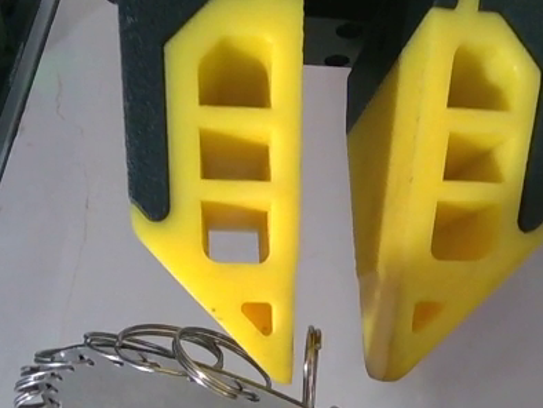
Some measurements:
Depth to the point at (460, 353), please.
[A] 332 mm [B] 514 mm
[A]
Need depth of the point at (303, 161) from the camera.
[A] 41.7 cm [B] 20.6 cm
[A]
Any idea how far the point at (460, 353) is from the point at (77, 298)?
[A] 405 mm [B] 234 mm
[B]
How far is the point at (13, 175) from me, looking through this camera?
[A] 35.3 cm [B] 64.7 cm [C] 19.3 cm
[A]
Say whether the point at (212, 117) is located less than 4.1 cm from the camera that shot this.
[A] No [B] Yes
[A]
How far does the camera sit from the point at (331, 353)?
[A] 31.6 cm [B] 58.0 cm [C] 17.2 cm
[A]
